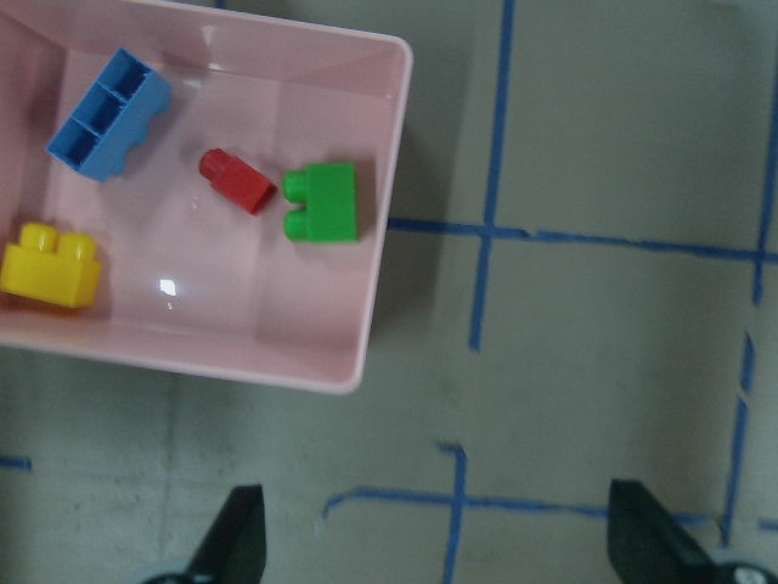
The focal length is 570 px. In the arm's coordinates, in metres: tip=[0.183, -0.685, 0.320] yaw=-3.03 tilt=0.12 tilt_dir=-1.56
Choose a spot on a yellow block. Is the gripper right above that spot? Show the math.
Yellow block: pixel (44, 268)
Where the gripper would land: (403, 363)
Gap right in the image ≈ -0.275 m
Gap up in the image ≈ 0.085 m
Image right, in the arm's axes = (cos(yaw), sin(yaw)) = (cos(-3.03), sin(-3.03)) = (-0.994, -0.111)
Image up, in the arm's axes = (-sin(yaw), cos(yaw)) = (0.111, -0.994)
Move = gap right * image right + gap up * image up = -0.275 * (-0.994, -0.111) + 0.085 * (0.111, -0.994) = (0.283, -0.054) m
Goal = tip + move = (0.183, -0.685) + (0.283, -0.054) = (0.466, -0.739) m
Distance to move = sqrt(0.283^2 + (-0.054)^2) = 0.288 m
Lined up (within 0.02 m)? 0.288 >= 0.02, so no
